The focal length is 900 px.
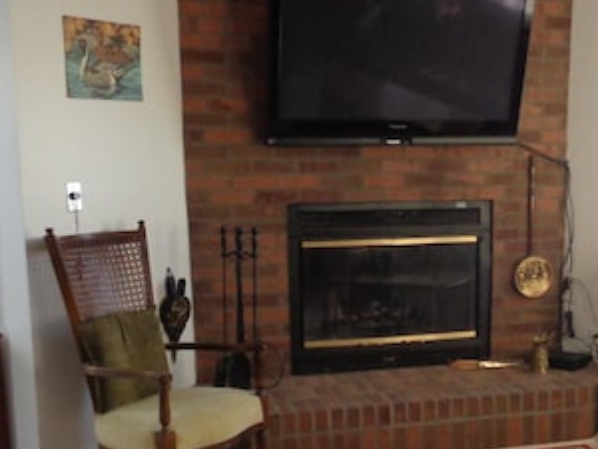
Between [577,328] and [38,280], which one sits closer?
[38,280]

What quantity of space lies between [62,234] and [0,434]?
812mm

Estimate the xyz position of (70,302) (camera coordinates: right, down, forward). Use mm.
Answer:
(-835, 293, 3410)

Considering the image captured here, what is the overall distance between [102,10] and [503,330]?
2.38 metres

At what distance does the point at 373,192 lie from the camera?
170 inches

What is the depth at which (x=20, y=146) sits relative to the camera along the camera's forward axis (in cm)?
344

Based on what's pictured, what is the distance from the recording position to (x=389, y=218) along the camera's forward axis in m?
4.35

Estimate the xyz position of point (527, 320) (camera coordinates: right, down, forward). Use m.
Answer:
(1.17, 0.49, 4.50)

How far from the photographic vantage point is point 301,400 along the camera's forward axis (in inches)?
154

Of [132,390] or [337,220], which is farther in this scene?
[337,220]

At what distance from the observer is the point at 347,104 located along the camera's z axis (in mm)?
4174

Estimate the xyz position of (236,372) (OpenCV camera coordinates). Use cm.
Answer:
(-28, 66, 400)

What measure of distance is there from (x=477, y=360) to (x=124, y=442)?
1942mm

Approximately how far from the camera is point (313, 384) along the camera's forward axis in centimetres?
414

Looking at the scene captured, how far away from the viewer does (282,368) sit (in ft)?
14.0

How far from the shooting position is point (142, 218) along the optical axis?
394cm

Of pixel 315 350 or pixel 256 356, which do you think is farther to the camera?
pixel 315 350

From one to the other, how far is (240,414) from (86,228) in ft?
3.19

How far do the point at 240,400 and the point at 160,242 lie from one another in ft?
2.95

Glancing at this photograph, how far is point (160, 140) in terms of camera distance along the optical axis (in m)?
4.04

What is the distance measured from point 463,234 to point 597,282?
76 cm
